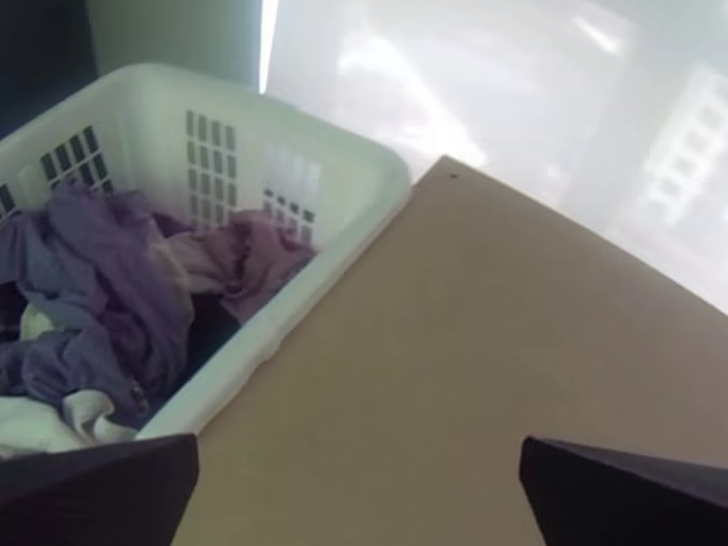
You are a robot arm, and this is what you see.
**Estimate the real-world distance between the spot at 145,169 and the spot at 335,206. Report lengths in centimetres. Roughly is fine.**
approx. 28 cm

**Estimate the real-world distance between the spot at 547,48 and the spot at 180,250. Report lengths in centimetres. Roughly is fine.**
approx. 51 cm

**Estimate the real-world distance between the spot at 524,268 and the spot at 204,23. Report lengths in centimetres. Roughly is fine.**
approx. 76 cm

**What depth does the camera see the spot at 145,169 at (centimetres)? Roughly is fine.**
approx. 67 cm

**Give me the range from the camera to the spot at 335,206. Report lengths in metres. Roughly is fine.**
approx. 0.56 m

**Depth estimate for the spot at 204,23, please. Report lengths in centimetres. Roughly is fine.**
approx. 89 cm

